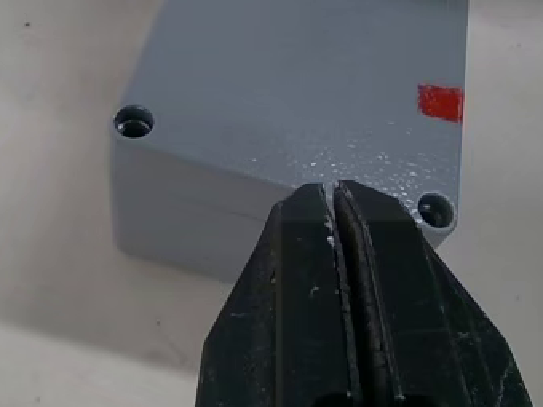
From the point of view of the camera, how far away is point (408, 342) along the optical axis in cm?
6.3

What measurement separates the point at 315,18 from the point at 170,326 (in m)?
0.08

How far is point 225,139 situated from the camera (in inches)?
4.82

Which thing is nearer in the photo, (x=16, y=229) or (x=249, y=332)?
(x=249, y=332)

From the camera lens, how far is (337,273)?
0.07 m

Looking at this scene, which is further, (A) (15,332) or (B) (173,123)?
(A) (15,332)

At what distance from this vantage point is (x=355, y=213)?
0.08 m

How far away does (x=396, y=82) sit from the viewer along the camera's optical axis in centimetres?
13.9

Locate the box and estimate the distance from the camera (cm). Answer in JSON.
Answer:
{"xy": [176, 217], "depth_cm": 14.1}

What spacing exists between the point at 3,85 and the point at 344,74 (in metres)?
0.10

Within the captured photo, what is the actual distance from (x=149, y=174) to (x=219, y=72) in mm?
26

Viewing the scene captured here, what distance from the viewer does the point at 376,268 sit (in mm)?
71

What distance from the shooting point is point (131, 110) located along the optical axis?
121mm

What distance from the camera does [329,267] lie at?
0.237 ft

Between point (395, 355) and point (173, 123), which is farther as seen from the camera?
point (173, 123)

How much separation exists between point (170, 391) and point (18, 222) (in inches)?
2.21

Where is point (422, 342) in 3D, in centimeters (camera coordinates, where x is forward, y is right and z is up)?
(6.3, 1.5, -1.4)

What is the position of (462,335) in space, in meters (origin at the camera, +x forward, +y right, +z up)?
(0.066, 0.020, -0.013)
